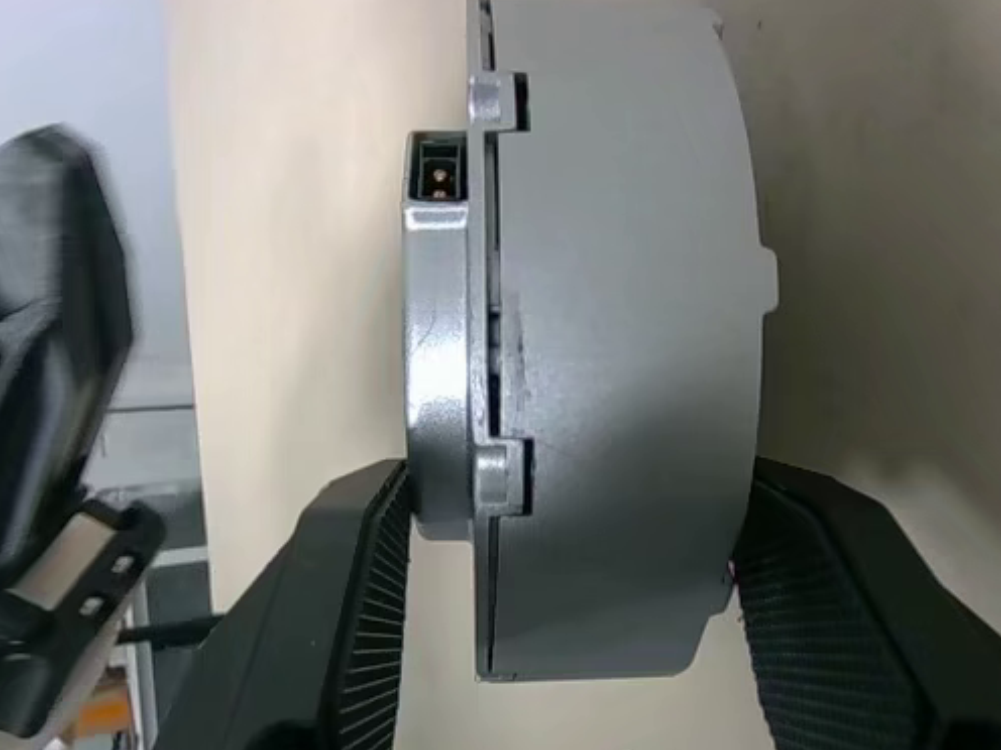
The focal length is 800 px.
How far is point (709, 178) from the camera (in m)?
0.080
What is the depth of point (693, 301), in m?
0.078
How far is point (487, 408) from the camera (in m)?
0.081
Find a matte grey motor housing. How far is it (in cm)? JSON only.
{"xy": [592, 279], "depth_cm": 7.9}
